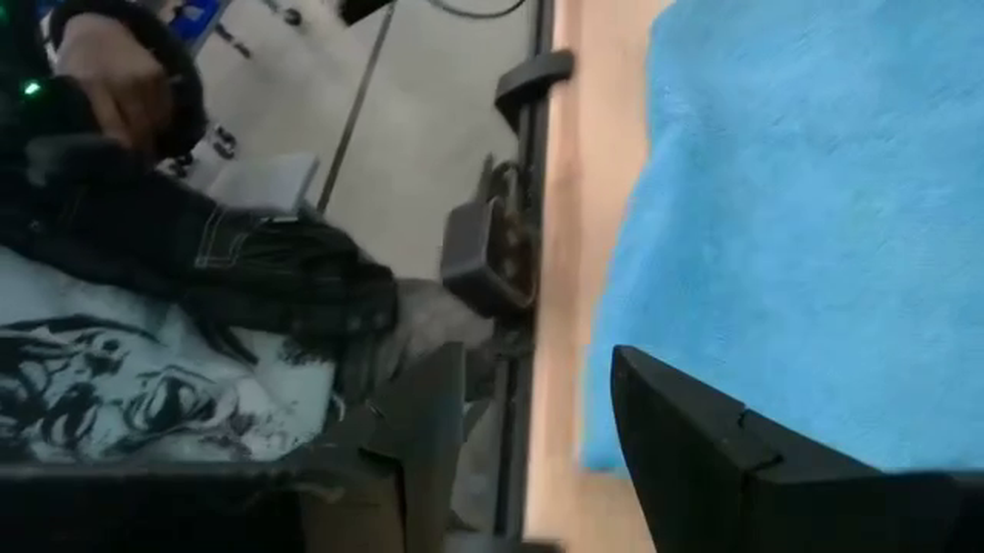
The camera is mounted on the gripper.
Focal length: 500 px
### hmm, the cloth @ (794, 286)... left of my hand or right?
Looks like right.

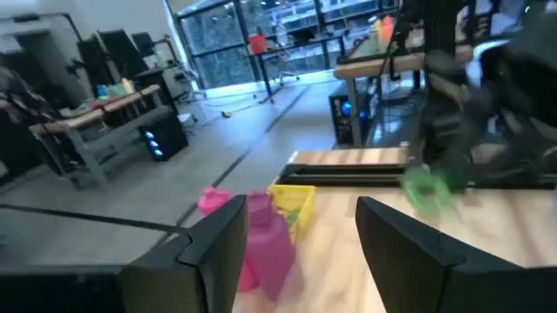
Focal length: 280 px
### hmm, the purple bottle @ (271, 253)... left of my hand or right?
Looks like left.

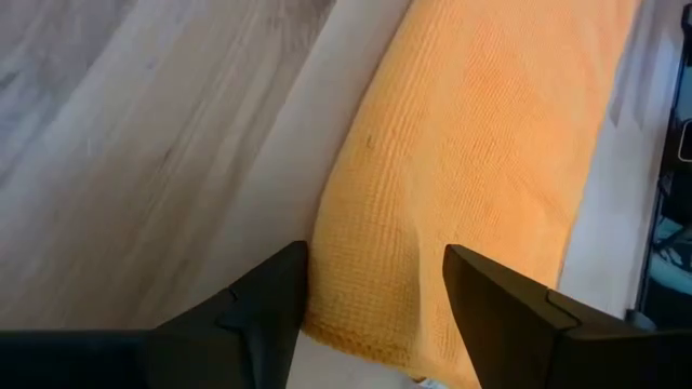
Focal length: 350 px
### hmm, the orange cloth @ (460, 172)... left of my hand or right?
Looks like right.

